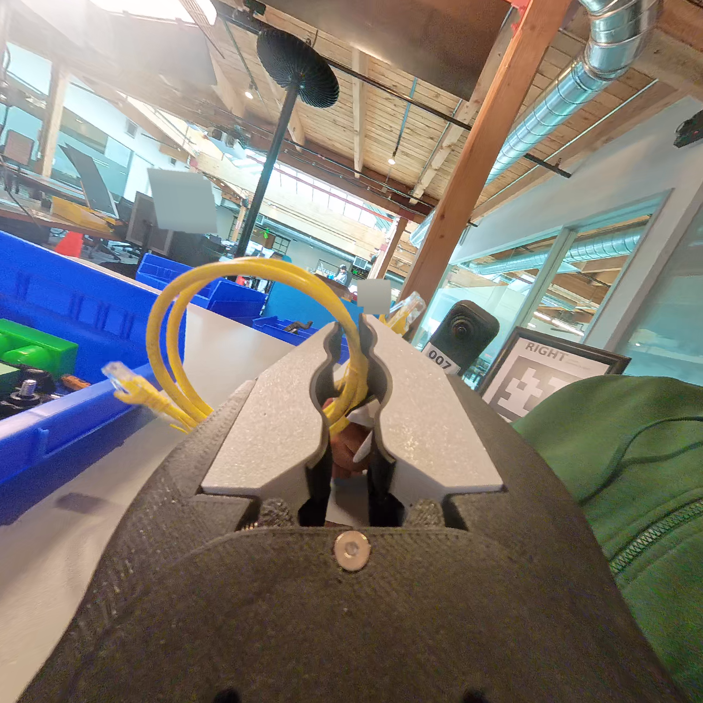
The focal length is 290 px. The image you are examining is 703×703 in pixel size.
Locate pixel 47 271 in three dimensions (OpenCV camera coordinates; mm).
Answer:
(-275, -73, 268)

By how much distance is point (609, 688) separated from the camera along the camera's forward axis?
0.123ft

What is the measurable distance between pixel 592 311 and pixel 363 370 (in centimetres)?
426.7

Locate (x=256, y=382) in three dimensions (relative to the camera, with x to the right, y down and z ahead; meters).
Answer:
(-0.030, 0.010, 0.094)

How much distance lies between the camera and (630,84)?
2342mm

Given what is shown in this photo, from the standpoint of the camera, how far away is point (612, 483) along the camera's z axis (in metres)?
0.252

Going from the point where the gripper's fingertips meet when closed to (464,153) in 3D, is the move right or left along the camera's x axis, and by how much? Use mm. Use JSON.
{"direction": "right", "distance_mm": 648}

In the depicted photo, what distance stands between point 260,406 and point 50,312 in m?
0.317

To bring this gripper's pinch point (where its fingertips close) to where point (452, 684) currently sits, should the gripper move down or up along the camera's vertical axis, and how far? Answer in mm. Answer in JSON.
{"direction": "down", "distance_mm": 59}

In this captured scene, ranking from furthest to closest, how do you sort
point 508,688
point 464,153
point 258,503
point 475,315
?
point 464,153 > point 475,315 > point 258,503 > point 508,688

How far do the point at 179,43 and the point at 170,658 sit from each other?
0.795 meters

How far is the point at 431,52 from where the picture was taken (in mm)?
1792

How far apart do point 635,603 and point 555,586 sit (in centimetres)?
23.2

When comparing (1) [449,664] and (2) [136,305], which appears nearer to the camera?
(1) [449,664]

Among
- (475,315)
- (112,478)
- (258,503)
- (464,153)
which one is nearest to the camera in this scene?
(258,503)

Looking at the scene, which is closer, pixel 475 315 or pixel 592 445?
pixel 475 315

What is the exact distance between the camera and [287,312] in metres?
0.986

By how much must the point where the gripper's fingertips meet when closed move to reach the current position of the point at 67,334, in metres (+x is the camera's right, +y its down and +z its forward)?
(-0.264, 0.001, 0.122)

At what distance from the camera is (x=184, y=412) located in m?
0.183

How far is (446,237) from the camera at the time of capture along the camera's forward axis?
5.722ft

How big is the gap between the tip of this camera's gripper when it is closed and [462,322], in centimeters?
14.9

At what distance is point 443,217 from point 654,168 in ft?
5.453

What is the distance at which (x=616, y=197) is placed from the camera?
7.525ft

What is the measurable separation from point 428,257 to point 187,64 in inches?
57.16

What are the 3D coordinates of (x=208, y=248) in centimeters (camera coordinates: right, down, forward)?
(-114.1, -81.9, 235.3)

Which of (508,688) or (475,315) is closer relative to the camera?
(508,688)

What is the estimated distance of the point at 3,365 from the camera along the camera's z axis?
0.697 ft
